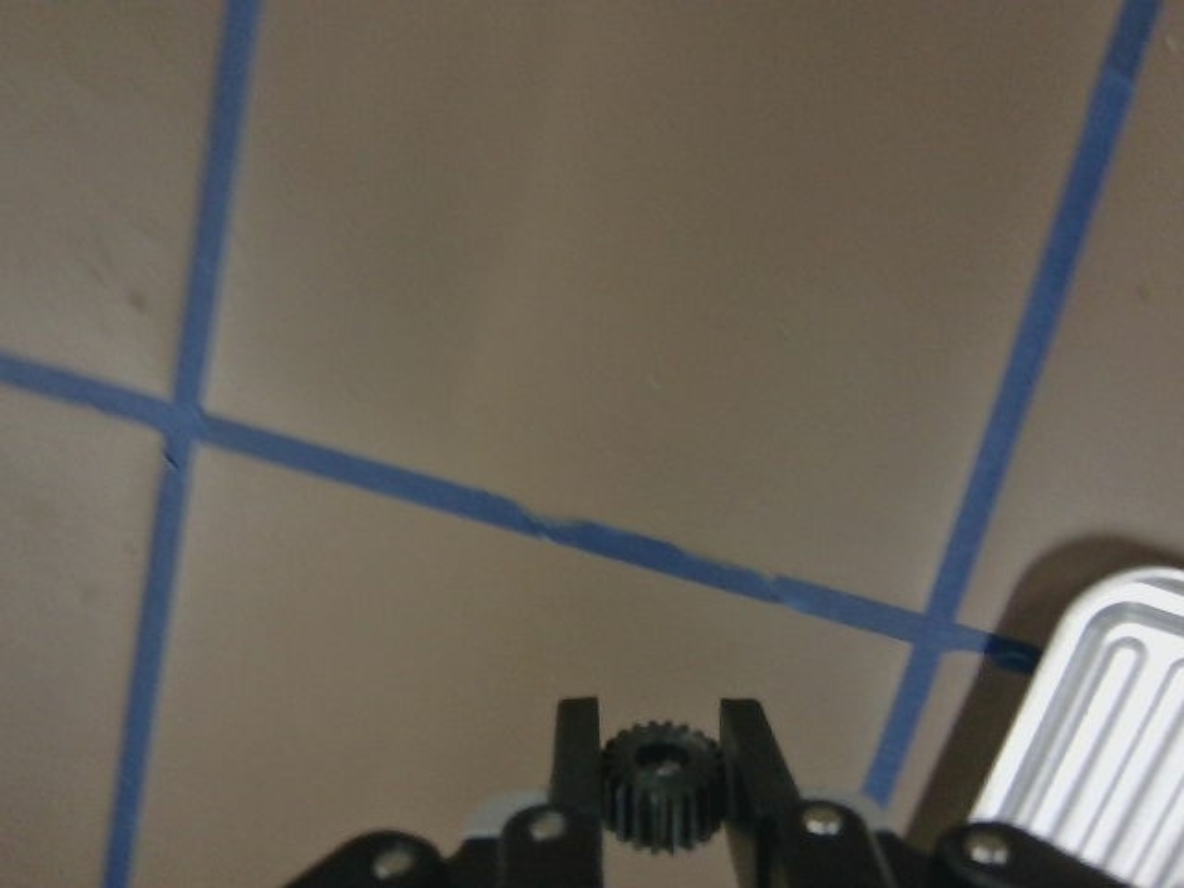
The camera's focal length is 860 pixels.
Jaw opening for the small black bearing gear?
1.7 centimeters.
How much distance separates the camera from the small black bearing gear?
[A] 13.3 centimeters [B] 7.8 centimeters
[A]
